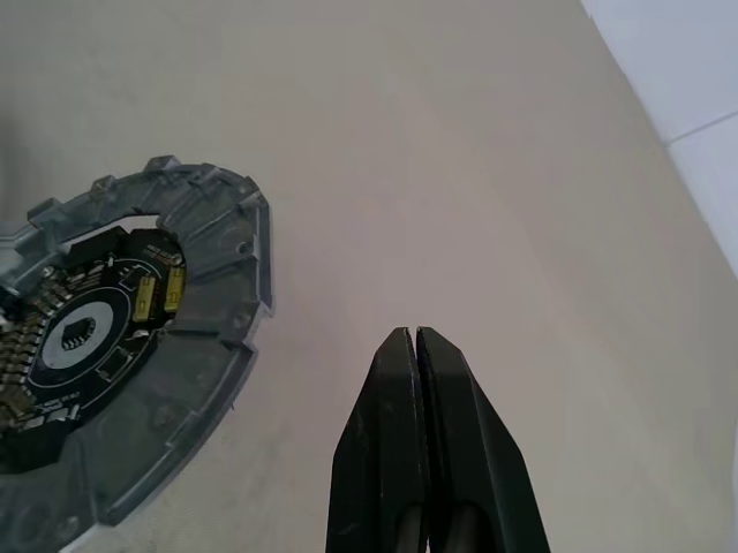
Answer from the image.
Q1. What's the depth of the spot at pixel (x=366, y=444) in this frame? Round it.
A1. I'd estimate 0.07 m.

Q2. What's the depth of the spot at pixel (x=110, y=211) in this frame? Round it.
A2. I'd estimate 0.13 m.

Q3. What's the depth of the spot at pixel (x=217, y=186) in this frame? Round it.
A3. I'd estimate 0.12 m.

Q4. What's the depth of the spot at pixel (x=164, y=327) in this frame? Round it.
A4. I'd estimate 0.10 m.

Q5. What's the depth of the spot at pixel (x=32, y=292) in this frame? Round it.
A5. I'd estimate 0.12 m.

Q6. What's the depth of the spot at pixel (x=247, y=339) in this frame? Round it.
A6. I'd estimate 0.09 m.

